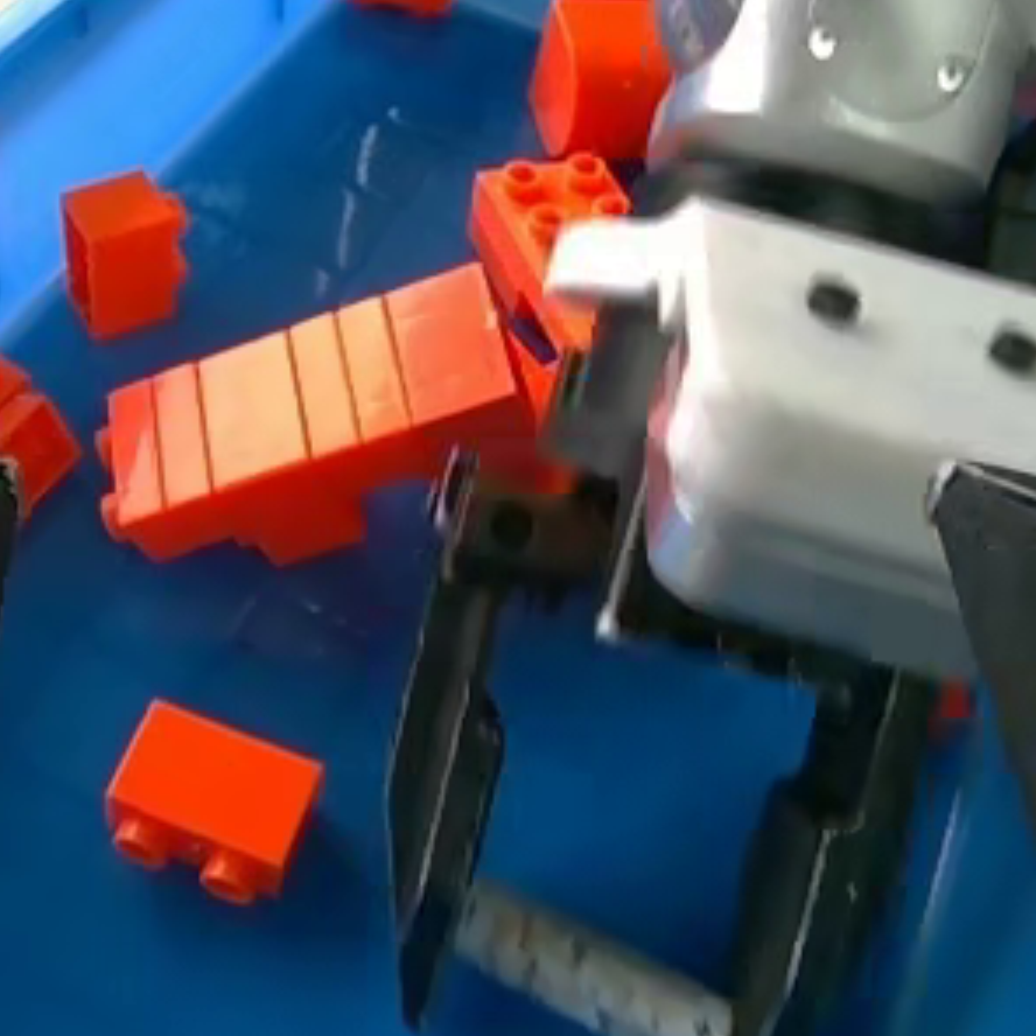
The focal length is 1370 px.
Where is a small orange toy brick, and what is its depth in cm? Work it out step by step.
Position in the image: (208, 796)
Edges: (119, 771), (295, 841)
Span in the image = √((295 - 119)² + (841 - 771)²) = 189 px
Actual span ≈ 2.8 cm
Depth = focal length · actual span / span in the image = 1370 · 2.8 / 189 = 20.3 cm
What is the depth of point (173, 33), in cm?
28.1
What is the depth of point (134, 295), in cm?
26.0
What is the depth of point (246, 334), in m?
0.269
